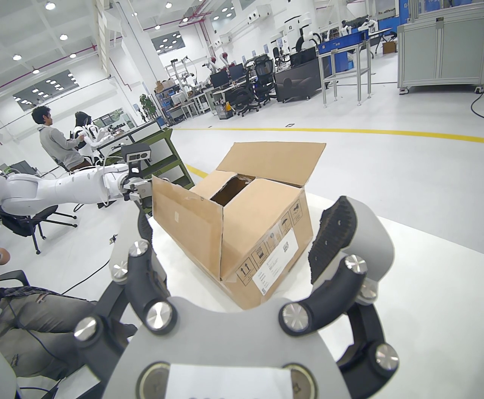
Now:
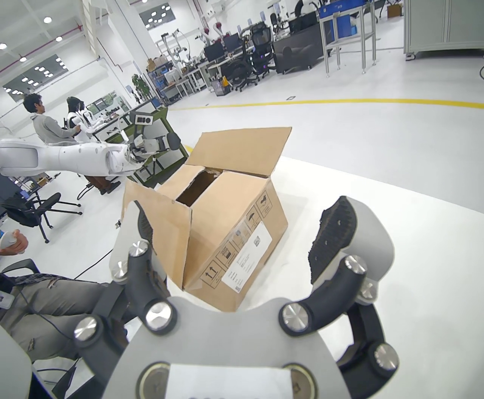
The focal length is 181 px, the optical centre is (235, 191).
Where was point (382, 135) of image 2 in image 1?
[377, 164]
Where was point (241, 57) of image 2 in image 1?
[244, 85]
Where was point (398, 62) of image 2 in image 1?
[392, 96]
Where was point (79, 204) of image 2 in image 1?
[75, 217]
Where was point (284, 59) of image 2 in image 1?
[285, 89]
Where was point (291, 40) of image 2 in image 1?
[291, 73]
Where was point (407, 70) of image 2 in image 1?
[401, 104]
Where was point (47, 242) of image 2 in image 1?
[38, 253]
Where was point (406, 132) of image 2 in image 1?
[400, 162]
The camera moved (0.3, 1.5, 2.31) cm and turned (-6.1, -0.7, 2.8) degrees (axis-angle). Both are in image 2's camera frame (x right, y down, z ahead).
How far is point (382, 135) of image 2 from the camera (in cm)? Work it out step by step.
In image 1: (377, 164)
Lens distortion: too large to triangulate
Depth by eye ≈ 142.2 cm
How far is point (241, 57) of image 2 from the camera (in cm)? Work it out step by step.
In image 1: (244, 85)
Lens distortion: too large to triangulate
Depth by eye ≈ 425.8 cm
